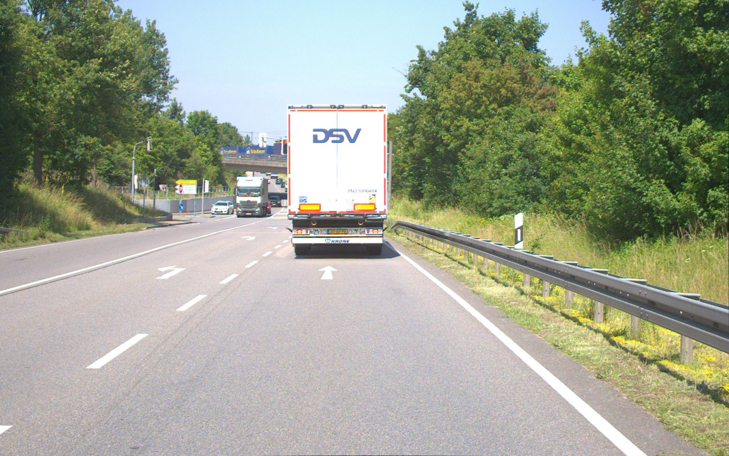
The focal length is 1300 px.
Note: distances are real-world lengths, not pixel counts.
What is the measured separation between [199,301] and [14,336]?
5.05 meters

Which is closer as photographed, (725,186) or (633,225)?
(725,186)

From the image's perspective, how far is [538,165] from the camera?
166 ft

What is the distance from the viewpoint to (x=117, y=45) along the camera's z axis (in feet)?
226

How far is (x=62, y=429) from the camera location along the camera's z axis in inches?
339

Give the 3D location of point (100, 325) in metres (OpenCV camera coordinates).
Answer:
(-3.10, 1.20, 15.42)

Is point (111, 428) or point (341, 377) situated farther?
point (341, 377)

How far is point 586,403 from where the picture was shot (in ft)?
31.9

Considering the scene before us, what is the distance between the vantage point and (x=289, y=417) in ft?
29.8

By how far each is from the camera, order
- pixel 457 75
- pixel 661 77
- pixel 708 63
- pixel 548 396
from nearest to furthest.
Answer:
pixel 548 396 < pixel 708 63 < pixel 661 77 < pixel 457 75

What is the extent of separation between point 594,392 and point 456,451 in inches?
107

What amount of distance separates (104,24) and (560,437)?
62910 millimetres

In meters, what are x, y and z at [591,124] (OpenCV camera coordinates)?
(6.10, -2.62, 34.63)

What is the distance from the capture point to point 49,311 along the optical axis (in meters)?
17.2

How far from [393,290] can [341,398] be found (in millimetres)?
11627

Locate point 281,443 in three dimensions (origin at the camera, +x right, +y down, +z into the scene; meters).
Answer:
(-0.51, 1.37, 8.15)

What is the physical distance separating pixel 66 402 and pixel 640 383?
14.9ft

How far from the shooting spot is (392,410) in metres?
9.42

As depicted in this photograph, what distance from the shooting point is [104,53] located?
70698mm

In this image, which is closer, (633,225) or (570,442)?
(570,442)

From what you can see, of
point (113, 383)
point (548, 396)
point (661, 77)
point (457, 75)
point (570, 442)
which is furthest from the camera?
point (457, 75)

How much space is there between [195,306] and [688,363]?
8.43 meters

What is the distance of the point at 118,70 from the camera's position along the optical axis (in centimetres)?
6871
